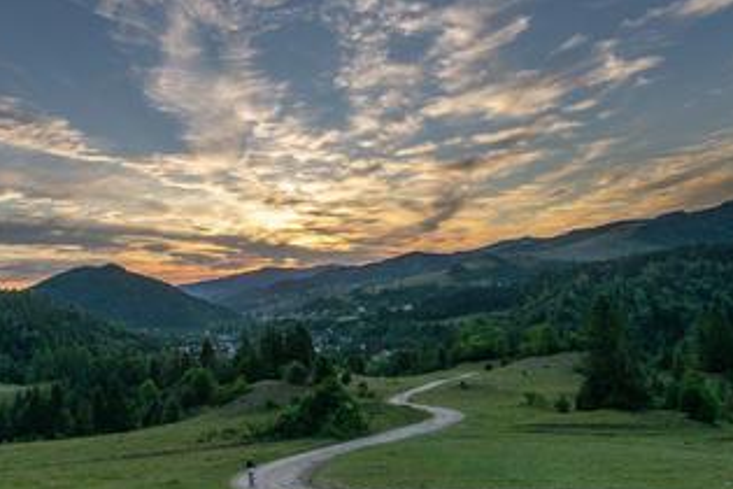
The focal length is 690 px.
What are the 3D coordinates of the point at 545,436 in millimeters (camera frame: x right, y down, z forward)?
(15594, 17613, 69105)

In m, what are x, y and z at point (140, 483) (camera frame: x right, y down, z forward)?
(-14.03, 14.59, 42.03)

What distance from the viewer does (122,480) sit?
43522 mm

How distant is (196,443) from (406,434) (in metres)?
20.4

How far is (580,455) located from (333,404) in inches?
1015

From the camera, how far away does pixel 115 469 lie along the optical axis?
50.1 meters

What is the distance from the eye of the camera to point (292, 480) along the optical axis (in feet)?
156

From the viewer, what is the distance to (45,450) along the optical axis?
63348 millimetres

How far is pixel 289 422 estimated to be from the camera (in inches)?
2811

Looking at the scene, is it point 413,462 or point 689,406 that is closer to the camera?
point 413,462

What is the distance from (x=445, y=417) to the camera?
3322 inches

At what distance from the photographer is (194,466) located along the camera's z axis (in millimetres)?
51918

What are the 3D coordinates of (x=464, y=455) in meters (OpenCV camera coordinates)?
(6.68, 15.84, 55.69)

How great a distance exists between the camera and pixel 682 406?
88077mm

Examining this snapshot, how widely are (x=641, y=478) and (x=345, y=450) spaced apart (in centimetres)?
2415

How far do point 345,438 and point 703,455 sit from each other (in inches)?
1176

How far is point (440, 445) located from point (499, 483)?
1479 centimetres

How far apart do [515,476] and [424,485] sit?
20.3 ft

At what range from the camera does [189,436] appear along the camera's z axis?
2662 inches
